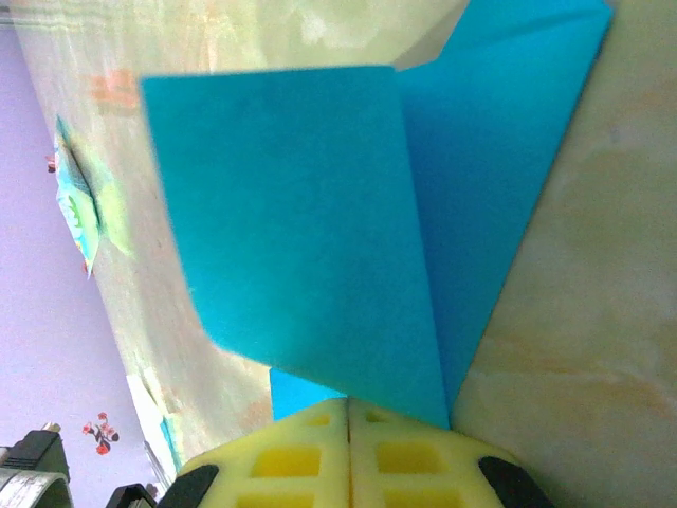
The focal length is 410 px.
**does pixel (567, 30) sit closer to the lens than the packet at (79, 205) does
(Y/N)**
Y

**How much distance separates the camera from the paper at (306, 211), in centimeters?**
about 5.4 cm

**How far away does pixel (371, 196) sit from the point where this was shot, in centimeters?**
about 5.6 cm

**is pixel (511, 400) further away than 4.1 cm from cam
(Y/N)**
Y

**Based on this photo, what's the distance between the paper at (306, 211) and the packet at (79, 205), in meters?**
about 0.385 m

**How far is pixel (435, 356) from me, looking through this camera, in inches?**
about 2.6 in

